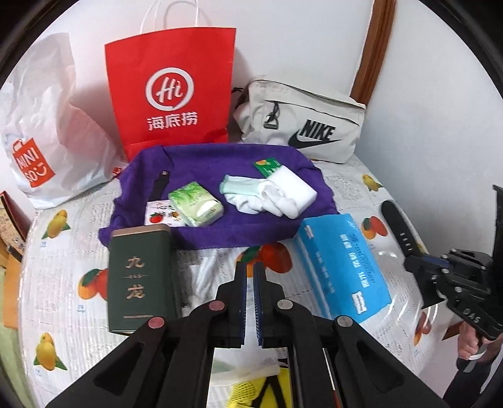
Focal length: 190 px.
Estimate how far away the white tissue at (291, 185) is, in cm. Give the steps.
Physical size: about 8.3 cm
Edge pixels: (277, 169), (310, 205)
Size in the image = sqrt((310 - 277)^2 + (205 - 169)^2) = 49 px
Depth = focal length * physical size / size in the image = 190 * 8.3 / 49 = 32.2 cm
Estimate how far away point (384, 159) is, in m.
0.535
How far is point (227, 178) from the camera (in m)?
0.335
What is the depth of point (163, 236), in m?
0.200
